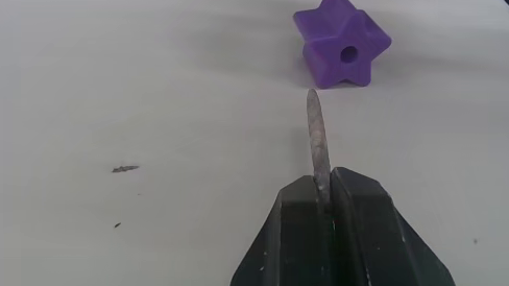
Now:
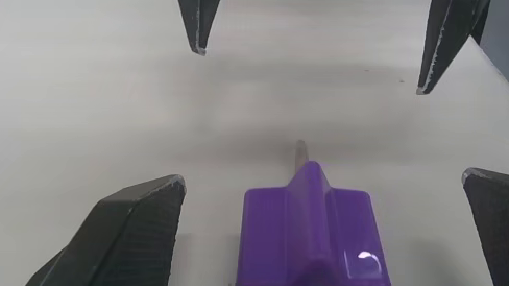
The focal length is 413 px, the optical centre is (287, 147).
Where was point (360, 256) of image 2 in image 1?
moved
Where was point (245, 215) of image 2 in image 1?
moved
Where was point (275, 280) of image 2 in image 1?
moved
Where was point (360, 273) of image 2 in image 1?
moved
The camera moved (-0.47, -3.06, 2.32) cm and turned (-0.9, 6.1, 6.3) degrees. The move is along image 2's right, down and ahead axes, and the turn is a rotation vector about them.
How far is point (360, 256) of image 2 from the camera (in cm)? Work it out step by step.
Same point in image 1: it moved, so can't triangulate
Estimated depth ≈ 9.1 cm
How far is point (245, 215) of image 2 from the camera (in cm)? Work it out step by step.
Same point in image 1: it moved, so can't triangulate
Estimated depth ≈ 9.9 cm
